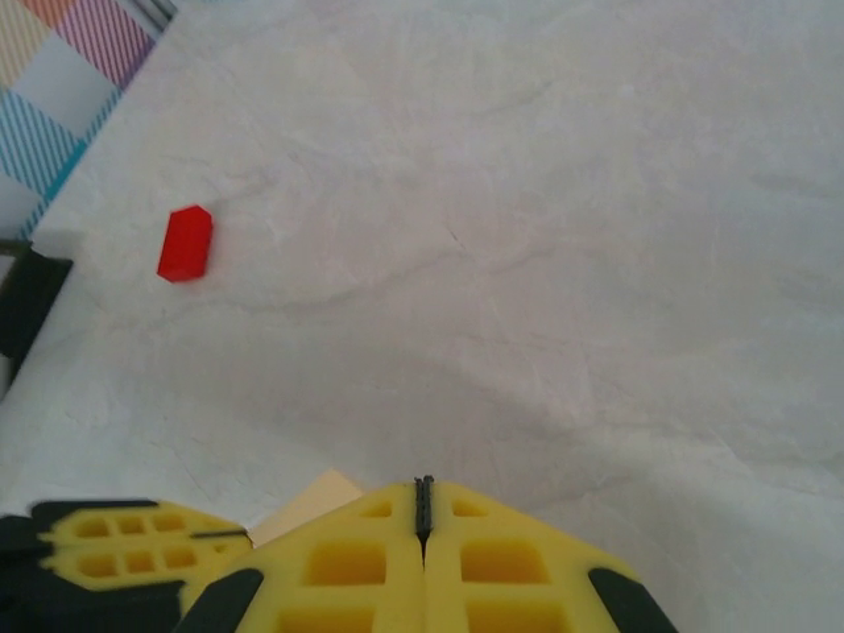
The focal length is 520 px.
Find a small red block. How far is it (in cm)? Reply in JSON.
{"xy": [186, 247], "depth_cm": 43.3}
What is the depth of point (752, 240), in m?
0.279
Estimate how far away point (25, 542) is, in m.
0.150
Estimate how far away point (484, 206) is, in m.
0.357
